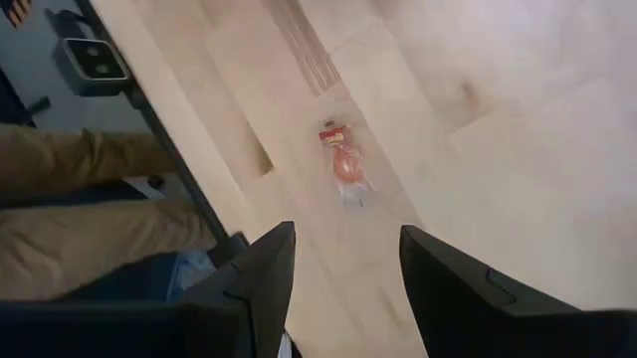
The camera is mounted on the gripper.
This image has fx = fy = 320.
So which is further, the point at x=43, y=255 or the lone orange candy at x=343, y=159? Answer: the point at x=43, y=255
